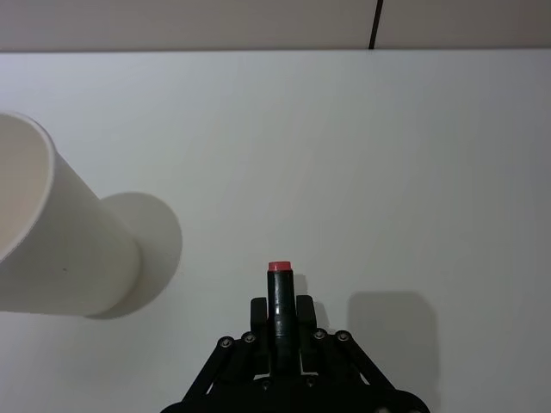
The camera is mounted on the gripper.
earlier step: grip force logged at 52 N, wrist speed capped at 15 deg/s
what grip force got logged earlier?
52 N

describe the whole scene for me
A black gripper at the bottom of the view points out over a plain white surface, with a dark pen-like object between its fingers. A white cup is at the left, partly cut off by the frame, and soft shadows fall on the surface. Along the top there's a beige-grey background with a thin dark line running down it.

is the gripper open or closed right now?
It's closed on a black, pen-like object.

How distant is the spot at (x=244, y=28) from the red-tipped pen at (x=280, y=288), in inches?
9.4 inches

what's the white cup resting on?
the white tabletop

